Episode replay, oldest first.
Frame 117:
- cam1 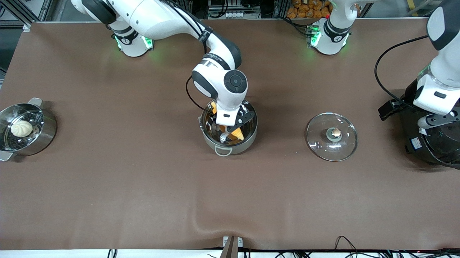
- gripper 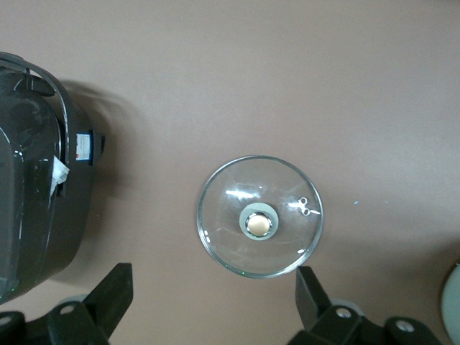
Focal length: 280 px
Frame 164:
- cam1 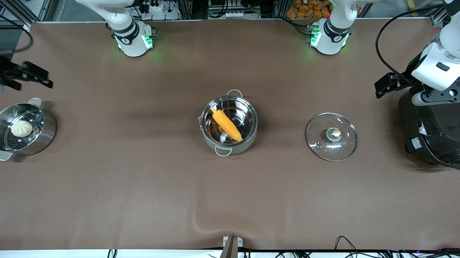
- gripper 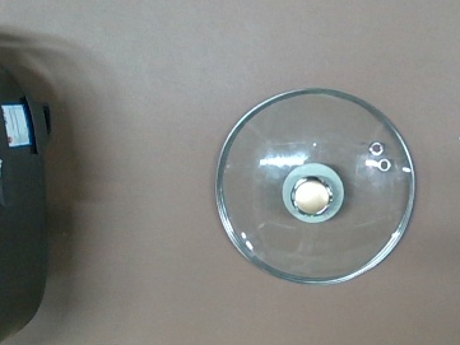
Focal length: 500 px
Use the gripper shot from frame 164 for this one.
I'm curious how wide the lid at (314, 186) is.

9.5 in.

